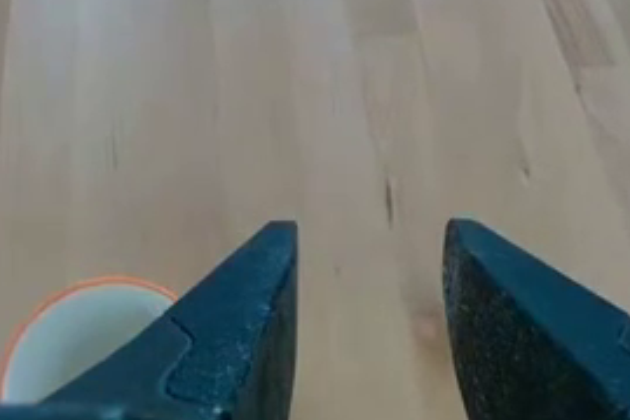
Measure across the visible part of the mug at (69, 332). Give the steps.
True span ≈ 6.8 cm
Opposite edges: (1, 379), (147, 281)
Apparent span = √((147 - 1)² + (379 - 281)²) = 176 px
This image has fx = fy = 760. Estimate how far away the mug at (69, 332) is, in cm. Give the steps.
Distance = focal length · true span / apparent span = 760 · 6.8 / 176 = 29.4 cm
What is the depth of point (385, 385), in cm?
40.4
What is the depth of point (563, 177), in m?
0.47
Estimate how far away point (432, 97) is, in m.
0.50
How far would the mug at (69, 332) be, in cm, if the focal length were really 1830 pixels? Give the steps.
Distance = focal length · true span / apparent span = 1830 · 6.8 / 176 = 70.7 cm
